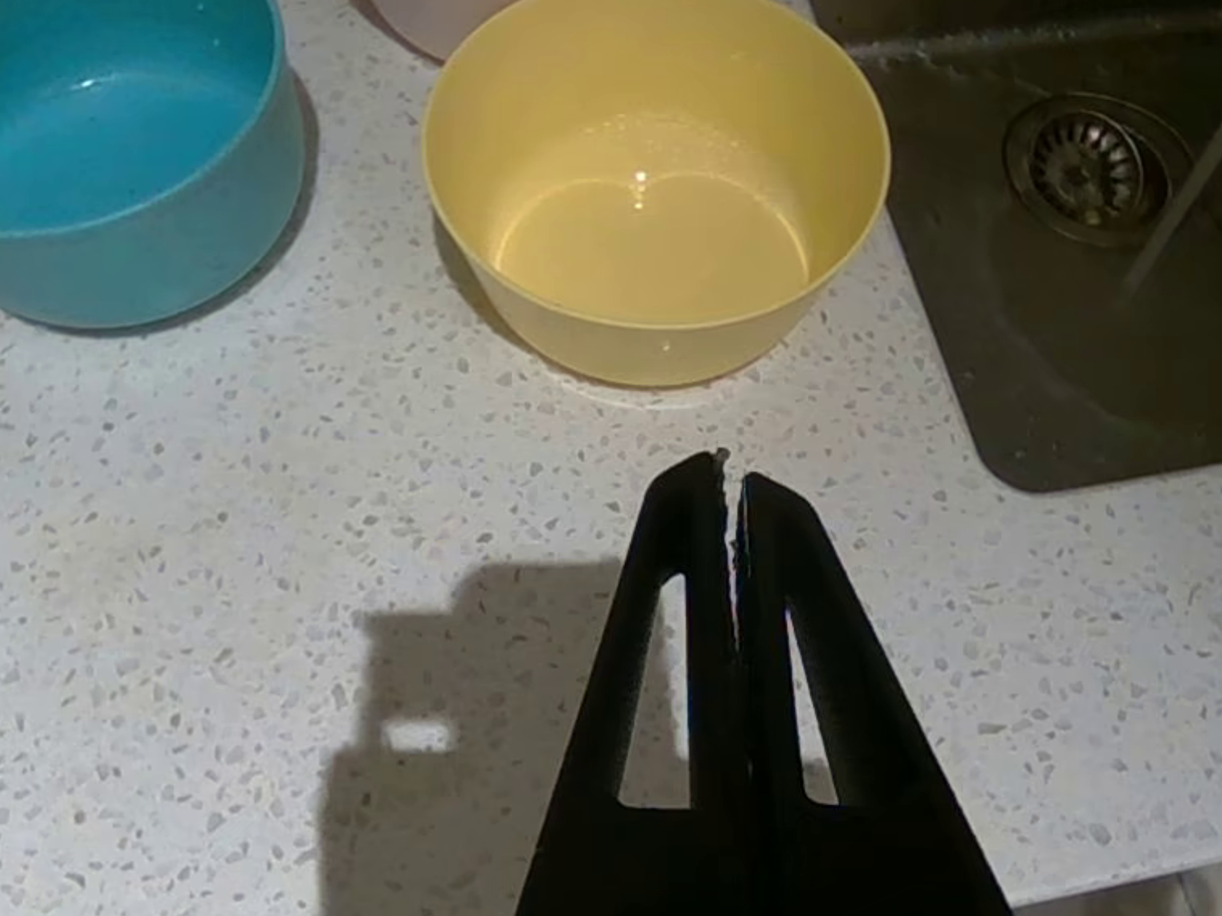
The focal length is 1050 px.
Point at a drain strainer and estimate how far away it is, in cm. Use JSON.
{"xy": [1090, 153], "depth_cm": 35.8}
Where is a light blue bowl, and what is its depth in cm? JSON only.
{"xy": [60, 97], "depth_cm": 33.0}
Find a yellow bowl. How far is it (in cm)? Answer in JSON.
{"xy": [654, 129], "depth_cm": 33.4}
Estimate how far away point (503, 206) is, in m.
0.325
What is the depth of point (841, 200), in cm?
30.7
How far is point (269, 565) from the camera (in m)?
0.282
